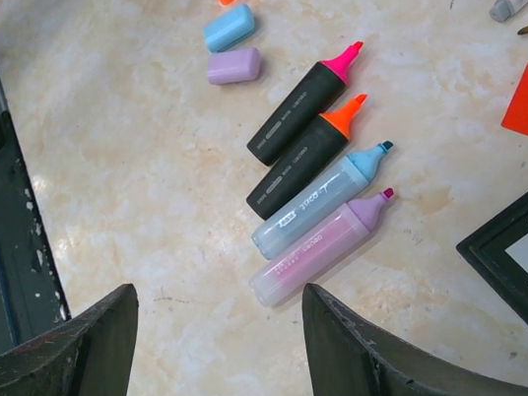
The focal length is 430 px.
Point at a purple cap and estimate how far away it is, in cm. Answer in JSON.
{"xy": [232, 65], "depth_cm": 31.3}
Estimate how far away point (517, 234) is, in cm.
19.9
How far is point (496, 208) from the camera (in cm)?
22.3
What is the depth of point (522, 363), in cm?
20.3
